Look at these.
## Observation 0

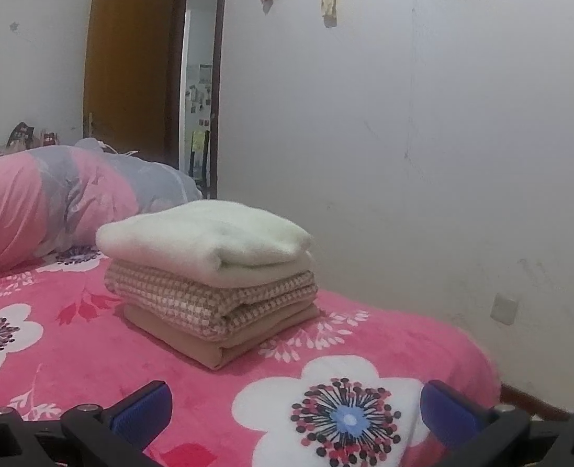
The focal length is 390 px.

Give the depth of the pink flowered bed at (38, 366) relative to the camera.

44.1 centimeters.

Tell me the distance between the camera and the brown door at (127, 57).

221.3 centimeters.

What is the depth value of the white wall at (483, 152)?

107.3 centimeters.

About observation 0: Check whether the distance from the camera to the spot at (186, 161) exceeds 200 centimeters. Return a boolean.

True

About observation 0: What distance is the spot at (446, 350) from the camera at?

49.5 centimeters.

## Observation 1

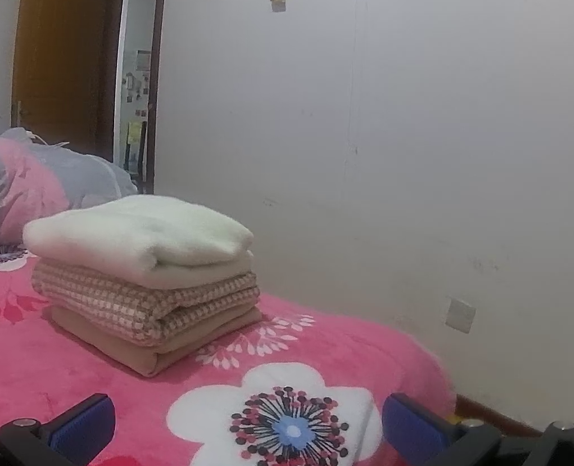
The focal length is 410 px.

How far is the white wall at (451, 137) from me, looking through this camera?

111.9 centimeters.

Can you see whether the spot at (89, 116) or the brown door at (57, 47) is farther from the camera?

The spot at (89, 116).

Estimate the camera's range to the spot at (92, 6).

223.0 centimeters.

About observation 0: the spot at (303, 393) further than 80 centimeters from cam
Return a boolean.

False

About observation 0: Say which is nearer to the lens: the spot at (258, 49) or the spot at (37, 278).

The spot at (37, 278).

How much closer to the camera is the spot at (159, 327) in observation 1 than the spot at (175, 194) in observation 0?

63.9 centimeters.

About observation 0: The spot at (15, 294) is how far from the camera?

64.9 centimeters.

